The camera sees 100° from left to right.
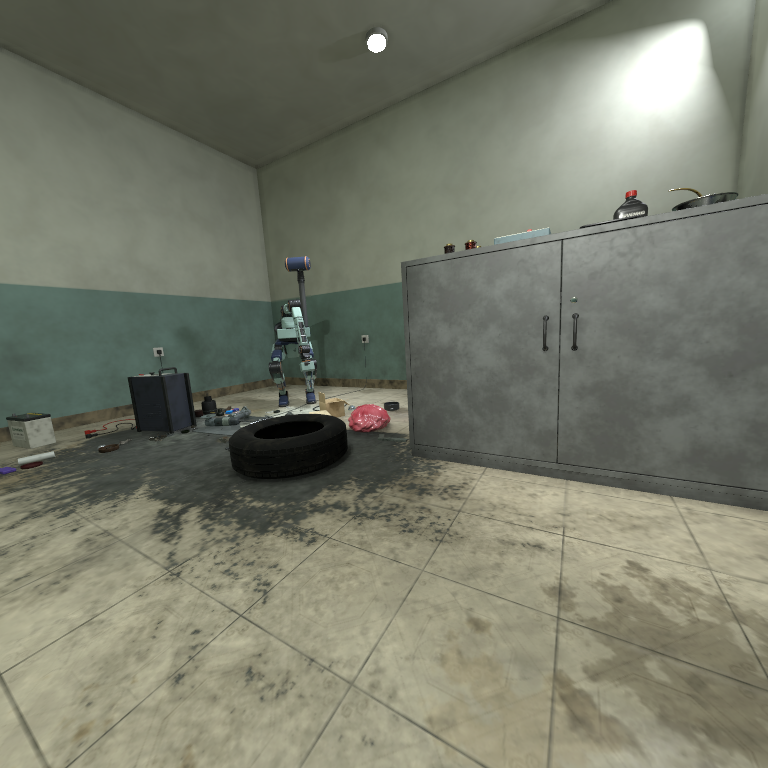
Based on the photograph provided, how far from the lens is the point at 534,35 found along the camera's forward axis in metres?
2.380

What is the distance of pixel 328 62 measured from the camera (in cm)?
250.7

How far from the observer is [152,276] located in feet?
10.012

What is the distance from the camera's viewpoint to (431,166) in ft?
9.583

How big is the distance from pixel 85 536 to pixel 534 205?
3266mm

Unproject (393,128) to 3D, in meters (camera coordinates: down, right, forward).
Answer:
(-2.409, 0.090, 3.041)

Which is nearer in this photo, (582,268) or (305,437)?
(582,268)

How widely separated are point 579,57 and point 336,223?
7.686 ft

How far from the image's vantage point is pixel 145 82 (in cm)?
259.2

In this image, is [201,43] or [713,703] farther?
[201,43]

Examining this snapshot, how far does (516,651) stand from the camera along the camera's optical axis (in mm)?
593

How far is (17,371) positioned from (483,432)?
10.597ft

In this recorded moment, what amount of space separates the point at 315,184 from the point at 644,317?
3620 mm

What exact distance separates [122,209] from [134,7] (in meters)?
1.375

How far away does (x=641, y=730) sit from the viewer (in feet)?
1.537

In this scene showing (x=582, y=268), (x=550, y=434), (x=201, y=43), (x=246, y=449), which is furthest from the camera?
(x=201, y=43)

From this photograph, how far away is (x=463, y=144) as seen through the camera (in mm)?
2757

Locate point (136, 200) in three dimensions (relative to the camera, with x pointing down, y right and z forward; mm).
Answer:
(-1664, -2245, 2925)

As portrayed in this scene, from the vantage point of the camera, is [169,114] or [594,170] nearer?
[594,170]

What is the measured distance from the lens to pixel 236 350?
3.827 m

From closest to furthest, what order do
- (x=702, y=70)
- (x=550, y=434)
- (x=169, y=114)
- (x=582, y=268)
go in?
(x=582, y=268), (x=550, y=434), (x=702, y=70), (x=169, y=114)

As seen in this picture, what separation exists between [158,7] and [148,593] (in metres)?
3.244

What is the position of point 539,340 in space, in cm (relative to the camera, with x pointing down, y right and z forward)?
(-16.1, 57.6, 119.4)
